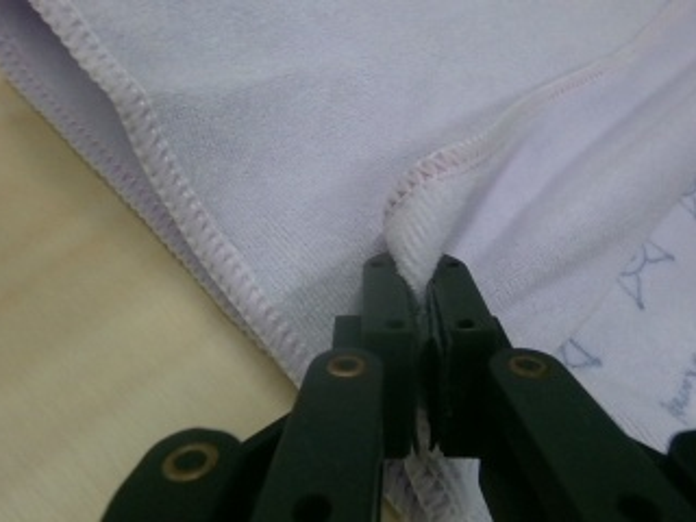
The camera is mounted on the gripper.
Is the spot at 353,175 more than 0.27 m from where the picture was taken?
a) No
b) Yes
a)
